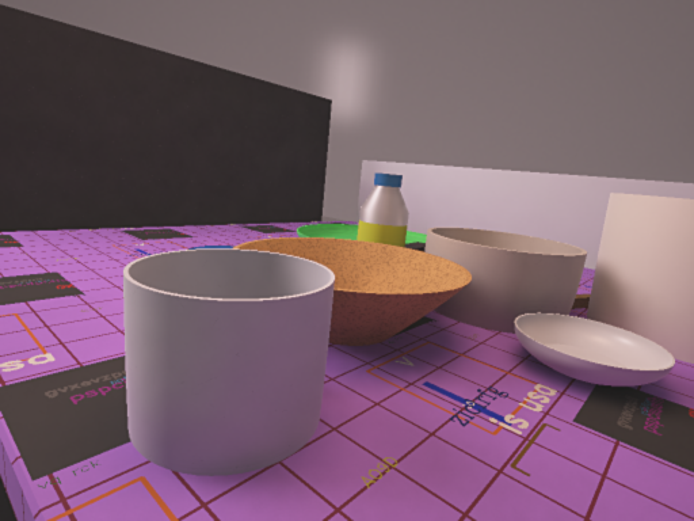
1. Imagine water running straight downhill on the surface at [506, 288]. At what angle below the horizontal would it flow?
87°
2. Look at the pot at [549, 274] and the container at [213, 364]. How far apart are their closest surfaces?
18.6 centimeters
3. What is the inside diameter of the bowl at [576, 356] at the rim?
9.8 centimeters
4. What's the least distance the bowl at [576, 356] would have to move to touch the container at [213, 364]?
15.3 centimeters
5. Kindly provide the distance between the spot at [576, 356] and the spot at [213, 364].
27.7 centimeters
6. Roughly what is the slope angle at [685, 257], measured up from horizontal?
88°
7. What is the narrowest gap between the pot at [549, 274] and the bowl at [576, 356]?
1.3 centimeters
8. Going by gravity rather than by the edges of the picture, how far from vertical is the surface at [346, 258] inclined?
42°
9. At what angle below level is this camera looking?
12°
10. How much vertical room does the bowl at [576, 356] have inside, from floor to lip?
2.0 centimeters
